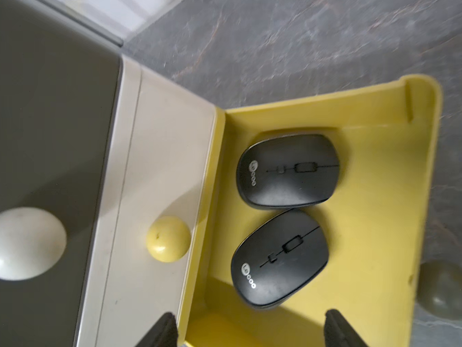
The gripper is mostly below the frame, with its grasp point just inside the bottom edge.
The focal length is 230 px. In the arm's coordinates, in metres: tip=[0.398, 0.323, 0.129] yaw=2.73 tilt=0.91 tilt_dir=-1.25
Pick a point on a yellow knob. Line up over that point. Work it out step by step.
Yellow knob: pixel (169, 234)
Going straight down, the gripper lands at: (340, 285)
Error right in the picture: about -0.068 m
Error up in the picture: about 0.036 m
Picture right, in the arm's axes = (cos(yaw), sin(yaw)) = (cos(2.73), sin(2.73)) = (-0.916, 0.400)
Picture up, in the arm's axes = (-sin(yaw), cos(yaw)) = (-0.400, -0.916)
Move = error right * picture right + error up * picture up = -0.068 * (-0.916, 0.400) + 0.036 * (-0.400, -0.916) = (0.048, -0.060) m
New position = tip + move = (0.398, 0.323) + (0.048, -0.060) = (0.446, 0.263) m
Length of the move = sqrt(0.048^2 + (-0.060)^2) = 0.077 m
Lined up already (within 0.02 m)? 0.077 >= 0.02, so no
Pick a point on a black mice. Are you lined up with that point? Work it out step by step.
Black mice: pixel (280, 257)
Going straight down, the gripper lands at: (340, 285)
Error right in the picture: about -0.034 m
Error up in the picture: about 0.021 m
Picture right, in the arm's axes = (cos(yaw), sin(yaw)) = (cos(2.73), sin(2.73)) = (-0.916, 0.400)
Picture up, in the arm's axes = (-sin(yaw), cos(yaw)) = (-0.400, -0.916)
Move = error right * picture right + error up * picture up = -0.034 * (-0.916, 0.400) + 0.021 * (-0.400, -0.916) = (0.023, -0.033) m
New position = tip + move = (0.398, 0.323) + (0.023, -0.033) = (0.421, 0.290) m
Length of the move = sqrt(0.023^2 + (-0.033)^2) = 0.040 m
Lined up (within 0.02 m)? 0.040 >= 0.02, so no
